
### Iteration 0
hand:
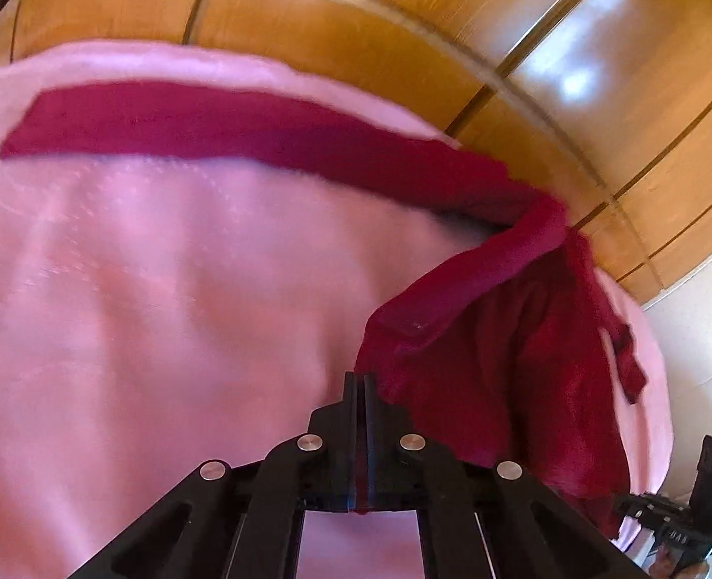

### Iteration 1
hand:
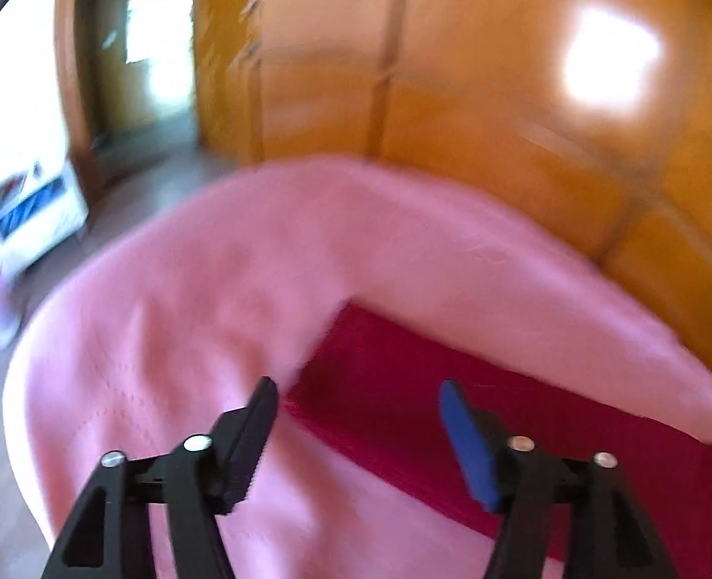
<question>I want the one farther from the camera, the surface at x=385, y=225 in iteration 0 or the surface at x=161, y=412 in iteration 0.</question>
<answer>surface at x=385, y=225 in iteration 0</answer>
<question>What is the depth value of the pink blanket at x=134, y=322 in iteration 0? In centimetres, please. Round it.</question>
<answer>13</answer>
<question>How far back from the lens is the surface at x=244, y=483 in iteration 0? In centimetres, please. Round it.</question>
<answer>7</answer>
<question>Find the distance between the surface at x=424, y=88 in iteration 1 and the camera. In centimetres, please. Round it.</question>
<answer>35</answer>
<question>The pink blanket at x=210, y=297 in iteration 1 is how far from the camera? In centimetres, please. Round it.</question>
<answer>23</answer>
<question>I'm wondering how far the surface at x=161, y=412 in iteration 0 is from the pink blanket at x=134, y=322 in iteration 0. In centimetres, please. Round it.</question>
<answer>5</answer>
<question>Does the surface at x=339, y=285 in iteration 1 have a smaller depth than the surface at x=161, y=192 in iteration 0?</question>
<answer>no</answer>
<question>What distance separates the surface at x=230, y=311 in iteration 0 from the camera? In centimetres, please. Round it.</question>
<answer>15</answer>
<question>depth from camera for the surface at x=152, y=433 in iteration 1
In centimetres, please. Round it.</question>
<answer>15</answer>
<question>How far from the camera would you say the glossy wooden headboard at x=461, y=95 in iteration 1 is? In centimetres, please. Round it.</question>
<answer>33</answer>
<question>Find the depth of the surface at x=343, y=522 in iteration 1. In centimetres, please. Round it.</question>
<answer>14</answer>
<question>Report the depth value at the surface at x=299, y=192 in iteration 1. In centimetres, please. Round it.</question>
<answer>33</answer>
